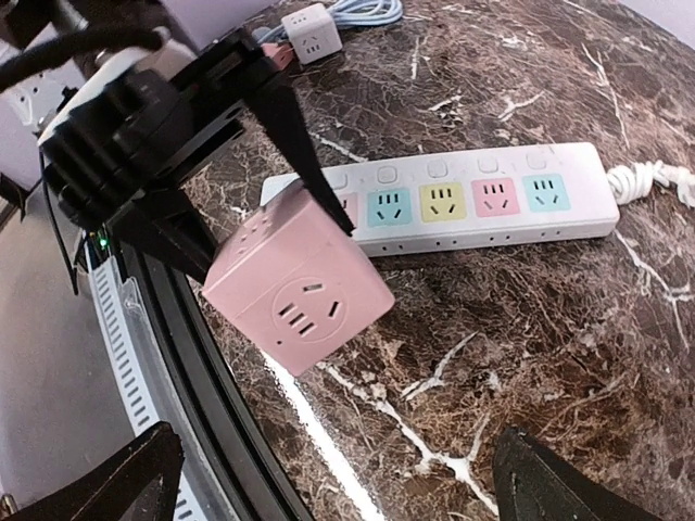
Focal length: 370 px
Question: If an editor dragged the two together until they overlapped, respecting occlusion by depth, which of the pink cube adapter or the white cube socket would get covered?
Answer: The white cube socket

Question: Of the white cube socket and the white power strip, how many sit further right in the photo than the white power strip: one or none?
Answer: None

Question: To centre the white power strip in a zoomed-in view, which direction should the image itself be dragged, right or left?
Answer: Left

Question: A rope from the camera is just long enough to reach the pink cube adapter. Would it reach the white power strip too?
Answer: No

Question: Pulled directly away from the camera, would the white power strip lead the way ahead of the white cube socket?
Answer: No

